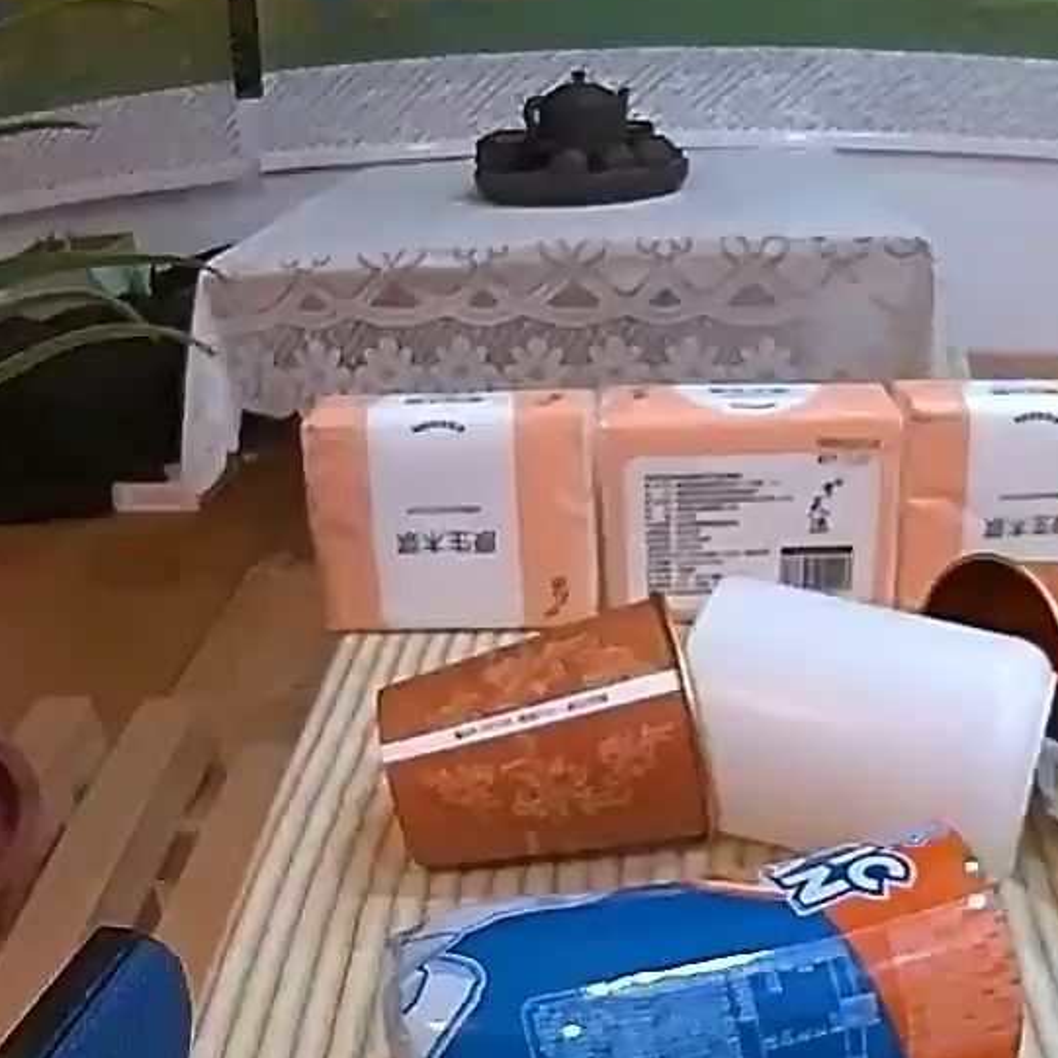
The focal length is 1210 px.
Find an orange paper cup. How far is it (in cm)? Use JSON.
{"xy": [536, 740], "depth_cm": 31.9}
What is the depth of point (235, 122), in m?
1.672
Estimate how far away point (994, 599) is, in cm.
37.0
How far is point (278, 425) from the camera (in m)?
1.203
